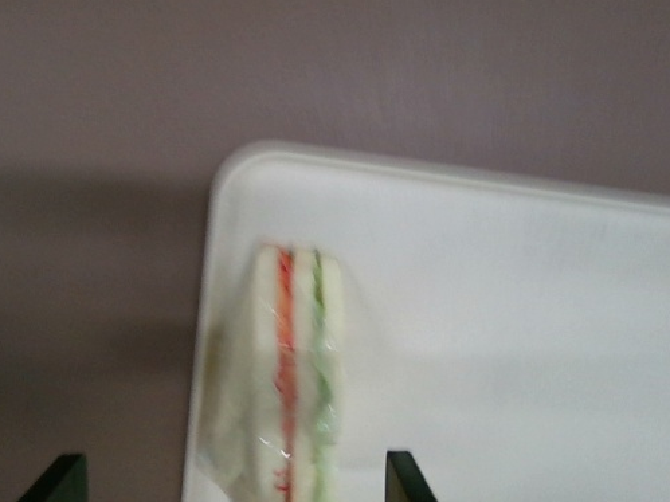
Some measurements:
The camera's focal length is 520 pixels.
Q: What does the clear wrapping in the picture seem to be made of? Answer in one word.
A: Plastic
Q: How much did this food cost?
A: The photo can't tell me that.
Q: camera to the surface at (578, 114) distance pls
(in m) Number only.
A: 0.294
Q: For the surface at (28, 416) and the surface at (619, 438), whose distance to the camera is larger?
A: surface at (619, 438)
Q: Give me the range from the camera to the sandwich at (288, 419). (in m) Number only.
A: 0.233
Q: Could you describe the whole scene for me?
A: A wrapped sandwich with red and green filling layers sits near the left side of a white tray or shallow container. The tray rests on a plain brownish-grey surface, and two dark gripper tips poke in at the bottom edge. The picture is a bit blurry.
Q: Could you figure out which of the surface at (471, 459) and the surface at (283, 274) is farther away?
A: surface at (471, 459)
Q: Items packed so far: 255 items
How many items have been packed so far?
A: So far, 255 items have been packed.
